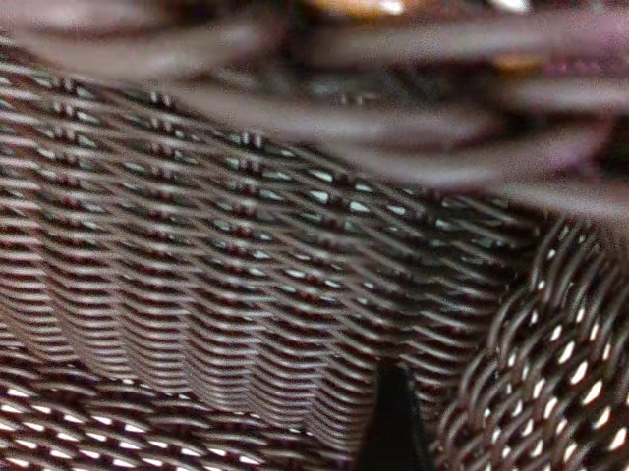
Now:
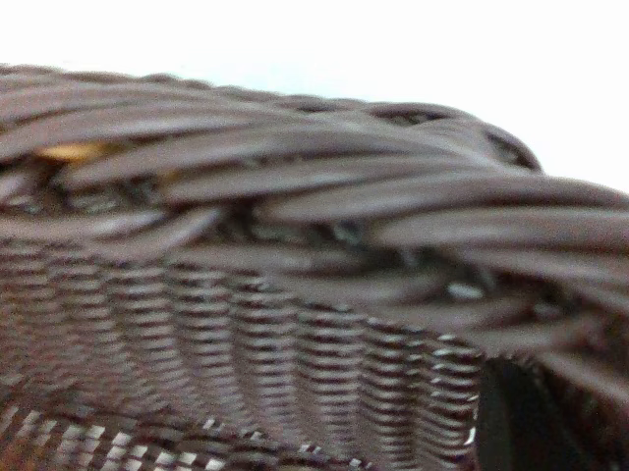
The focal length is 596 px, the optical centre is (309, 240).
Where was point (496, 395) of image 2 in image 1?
on the gripper
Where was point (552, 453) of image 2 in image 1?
on the gripper
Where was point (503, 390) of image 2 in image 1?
on the gripper
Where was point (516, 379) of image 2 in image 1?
on the gripper
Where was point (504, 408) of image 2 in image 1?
on the gripper
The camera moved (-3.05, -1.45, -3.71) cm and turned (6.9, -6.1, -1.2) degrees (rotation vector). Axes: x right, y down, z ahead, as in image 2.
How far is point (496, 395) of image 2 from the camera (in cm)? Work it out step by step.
In image 1: it moves with the camera, so can't triangulate
Estimated depth ~ 11.0 cm
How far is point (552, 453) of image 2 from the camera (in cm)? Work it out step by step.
In image 1: it moves with the camera, so can't triangulate
Estimated depth ~ 9.0 cm
